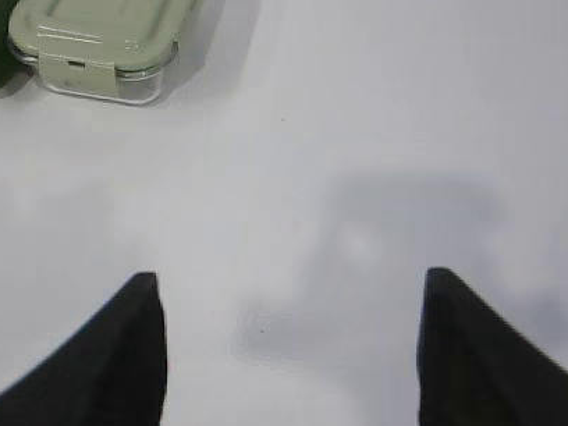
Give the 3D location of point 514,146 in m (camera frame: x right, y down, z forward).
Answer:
(0.154, -0.044, 0.452)

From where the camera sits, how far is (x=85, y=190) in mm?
420

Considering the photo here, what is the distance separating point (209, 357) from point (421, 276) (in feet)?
0.423

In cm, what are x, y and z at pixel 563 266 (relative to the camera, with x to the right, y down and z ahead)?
(16.5, 3.1, 40.5)

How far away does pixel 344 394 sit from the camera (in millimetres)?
359

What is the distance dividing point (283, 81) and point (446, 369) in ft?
1.277

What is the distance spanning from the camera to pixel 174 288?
1.269ft

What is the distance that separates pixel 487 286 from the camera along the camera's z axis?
1.300ft

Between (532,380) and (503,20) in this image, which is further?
(503,20)

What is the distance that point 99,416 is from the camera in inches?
3.37

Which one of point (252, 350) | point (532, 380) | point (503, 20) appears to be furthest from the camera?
point (503, 20)

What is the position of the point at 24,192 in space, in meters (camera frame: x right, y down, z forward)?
(-0.157, -0.012, 0.417)

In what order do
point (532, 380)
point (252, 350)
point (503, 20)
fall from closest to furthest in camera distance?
point (532, 380) < point (252, 350) < point (503, 20)

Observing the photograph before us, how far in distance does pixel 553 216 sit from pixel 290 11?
0.799ft

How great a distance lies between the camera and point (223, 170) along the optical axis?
0.433 m

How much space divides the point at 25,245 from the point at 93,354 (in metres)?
0.330

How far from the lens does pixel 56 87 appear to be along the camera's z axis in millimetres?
437

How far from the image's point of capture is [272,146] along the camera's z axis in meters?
0.445

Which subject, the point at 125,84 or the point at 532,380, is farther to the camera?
the point at 125,84

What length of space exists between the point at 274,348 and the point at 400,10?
0.953 feet

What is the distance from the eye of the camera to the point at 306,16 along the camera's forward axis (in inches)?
20.23
